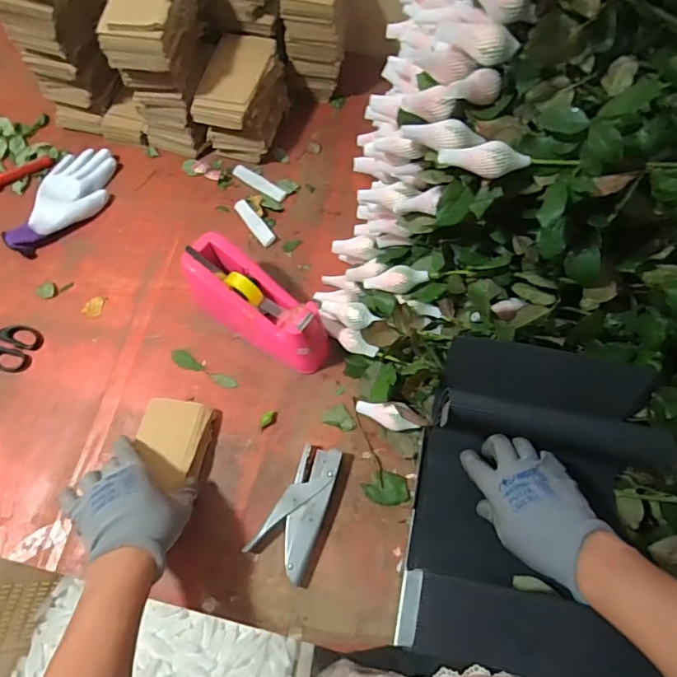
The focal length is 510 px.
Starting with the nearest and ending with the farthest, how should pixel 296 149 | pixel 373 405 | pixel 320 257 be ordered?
pixel 373 405
pixel 320 257
pixel 296 149

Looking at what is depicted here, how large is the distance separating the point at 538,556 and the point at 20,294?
736 mm

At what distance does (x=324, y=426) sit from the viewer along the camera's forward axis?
26.11 inches

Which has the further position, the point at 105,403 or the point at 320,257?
the point at 320,257

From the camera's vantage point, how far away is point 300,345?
0.615m

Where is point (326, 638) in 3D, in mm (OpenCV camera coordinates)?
(-13, 332, 567)

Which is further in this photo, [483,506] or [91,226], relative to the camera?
[91,226]

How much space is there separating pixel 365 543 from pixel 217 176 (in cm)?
58.7

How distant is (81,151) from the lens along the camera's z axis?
0.838 m

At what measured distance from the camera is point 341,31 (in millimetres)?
838

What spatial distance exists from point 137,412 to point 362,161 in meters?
0.426

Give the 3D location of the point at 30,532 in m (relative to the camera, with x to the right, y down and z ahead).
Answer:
(-0.362, 0.228, 0.601)

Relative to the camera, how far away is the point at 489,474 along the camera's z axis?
20.77 inches

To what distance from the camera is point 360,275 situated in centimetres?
67.8

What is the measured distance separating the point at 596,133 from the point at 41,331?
0.705 metres

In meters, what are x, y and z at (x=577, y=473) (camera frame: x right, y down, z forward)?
(0.285, 0.162, 0.611)

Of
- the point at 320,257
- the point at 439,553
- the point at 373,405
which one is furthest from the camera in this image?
the point at 320,257

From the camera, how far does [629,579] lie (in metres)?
0.409

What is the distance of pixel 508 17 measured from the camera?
478 mm

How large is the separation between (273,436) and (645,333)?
1.454ft

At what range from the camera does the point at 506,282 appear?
2.028ft

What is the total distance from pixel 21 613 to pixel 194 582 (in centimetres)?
81.2

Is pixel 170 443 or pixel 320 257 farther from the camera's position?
pixel 320 257
